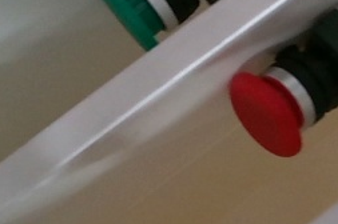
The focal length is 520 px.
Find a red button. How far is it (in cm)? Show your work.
Pixel: (267, 112)
Endpoints: (236, 75), (300, 149)
Apparent size = sqrt((300 - 236)^2 + (149 - 75)^2) = 98 px
Actual size ≈ 3.6 cm
Distance = focal length * actual size / apparent size = 520 * 3.6 / 98 = 19.1 cm
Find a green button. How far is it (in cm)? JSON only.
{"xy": [135, 11], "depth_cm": 20.4}
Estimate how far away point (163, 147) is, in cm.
20.8
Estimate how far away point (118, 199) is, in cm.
22.4
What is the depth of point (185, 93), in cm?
16.9
